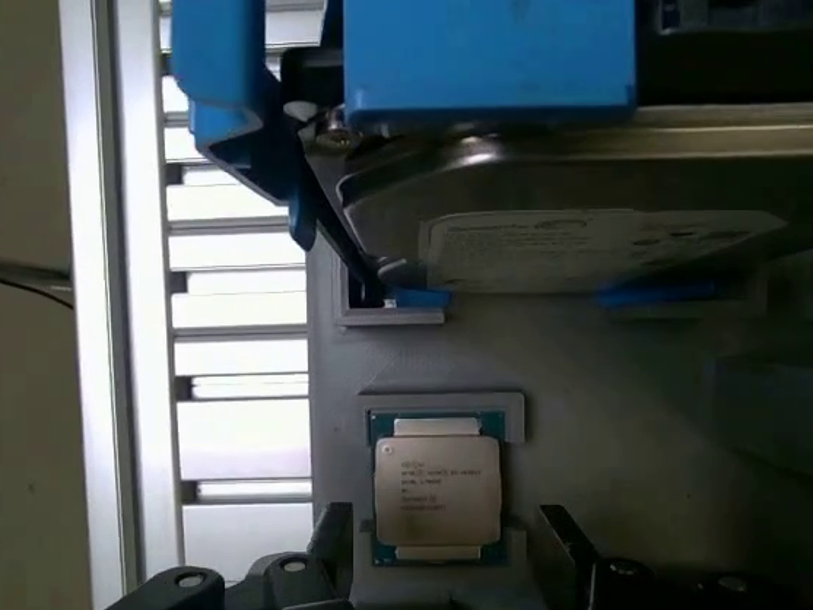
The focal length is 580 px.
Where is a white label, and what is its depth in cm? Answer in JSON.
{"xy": [482, 251], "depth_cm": 11.4}
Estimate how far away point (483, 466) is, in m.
0.192
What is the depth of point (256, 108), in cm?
4.8
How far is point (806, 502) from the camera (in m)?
0.201
